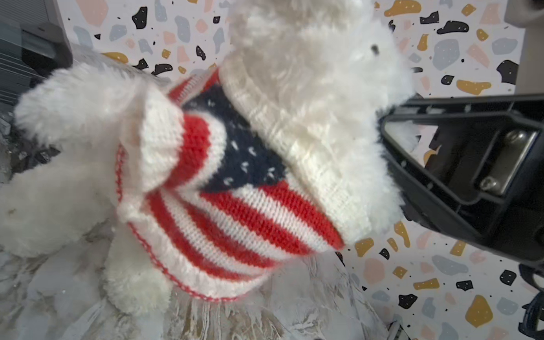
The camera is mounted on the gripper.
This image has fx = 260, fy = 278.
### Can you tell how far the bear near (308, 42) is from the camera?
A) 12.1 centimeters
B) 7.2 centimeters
A) 12.1 centimeters

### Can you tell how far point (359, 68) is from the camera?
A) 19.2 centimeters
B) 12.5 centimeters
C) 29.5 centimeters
B) 12.5 centimeters

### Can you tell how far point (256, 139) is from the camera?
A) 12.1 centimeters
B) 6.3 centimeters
A) 12.1 centimeters

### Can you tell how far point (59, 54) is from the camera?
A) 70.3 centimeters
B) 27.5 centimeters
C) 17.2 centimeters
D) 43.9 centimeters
B) 27.5 centimeters

